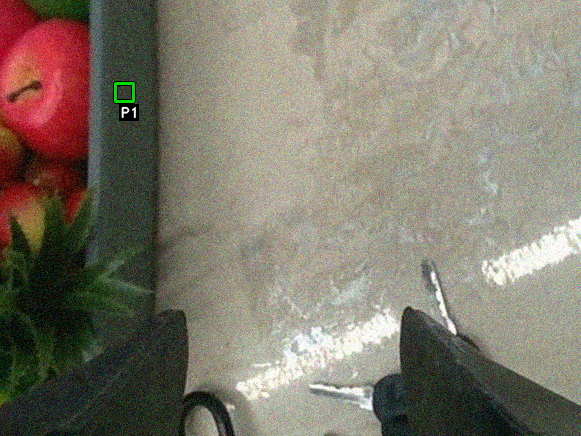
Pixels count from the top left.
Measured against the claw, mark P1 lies left.
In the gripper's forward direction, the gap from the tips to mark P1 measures 193 mm.
